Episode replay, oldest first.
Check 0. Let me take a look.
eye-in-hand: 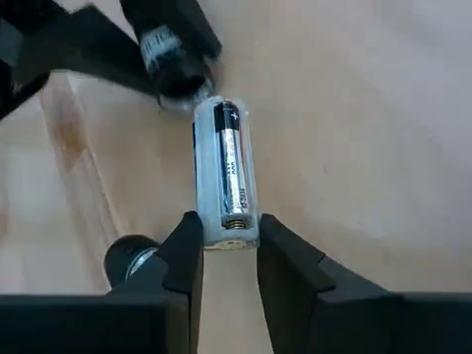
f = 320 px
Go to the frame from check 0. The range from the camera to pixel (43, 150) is 26.2 cm.
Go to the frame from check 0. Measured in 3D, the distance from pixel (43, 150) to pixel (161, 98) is 17.0 cm.
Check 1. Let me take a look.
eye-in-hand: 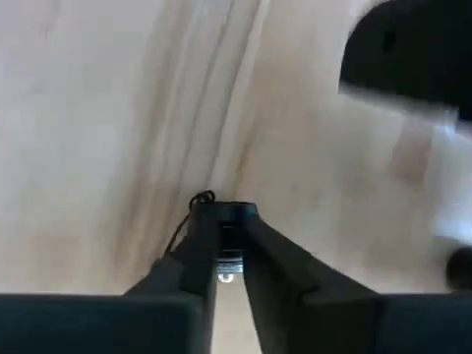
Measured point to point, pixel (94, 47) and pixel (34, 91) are 2.9 cm apart.
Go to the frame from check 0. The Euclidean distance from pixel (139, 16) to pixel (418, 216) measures 13.4 cm.
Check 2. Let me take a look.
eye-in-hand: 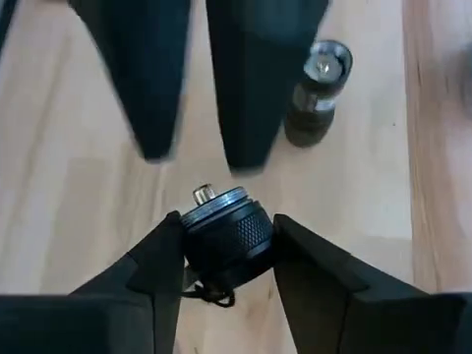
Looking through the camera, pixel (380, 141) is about 25.8 cm away.
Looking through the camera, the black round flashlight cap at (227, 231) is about 9.3 cm away.
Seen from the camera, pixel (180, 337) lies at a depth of 22.4 cm.
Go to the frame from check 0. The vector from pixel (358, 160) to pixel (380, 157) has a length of 0.7 cm.
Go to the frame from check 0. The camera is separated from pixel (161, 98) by 15.4 cm.
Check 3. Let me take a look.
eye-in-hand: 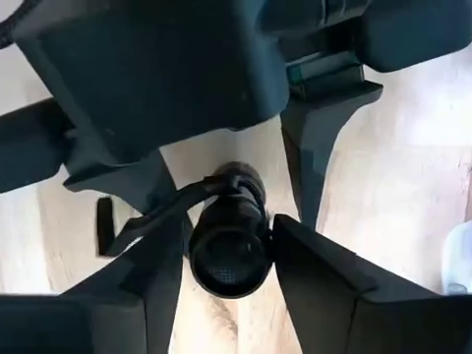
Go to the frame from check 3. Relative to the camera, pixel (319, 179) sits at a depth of 17.4 cm.
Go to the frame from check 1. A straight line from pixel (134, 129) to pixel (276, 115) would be 6.0 cm long.
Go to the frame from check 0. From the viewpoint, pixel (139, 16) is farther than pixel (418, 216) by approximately 3.8 cm.
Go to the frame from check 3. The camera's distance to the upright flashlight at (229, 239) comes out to 9.7 cm.
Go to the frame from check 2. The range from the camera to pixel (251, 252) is 9.4 cm.
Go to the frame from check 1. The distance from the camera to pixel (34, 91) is 11.9 cm.
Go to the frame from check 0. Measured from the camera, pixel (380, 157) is 11.0 cm away.
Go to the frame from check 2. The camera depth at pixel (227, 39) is 7.8 cm.
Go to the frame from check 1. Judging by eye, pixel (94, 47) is 12.4 cm from the camera.
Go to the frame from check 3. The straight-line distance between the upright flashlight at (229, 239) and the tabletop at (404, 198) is 17.7 cm.
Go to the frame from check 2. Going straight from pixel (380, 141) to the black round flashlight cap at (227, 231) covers 20.5 cm.
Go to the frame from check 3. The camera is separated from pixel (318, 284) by 7.6 cm.
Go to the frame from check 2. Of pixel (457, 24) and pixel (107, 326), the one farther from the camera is pixel (457, 24).
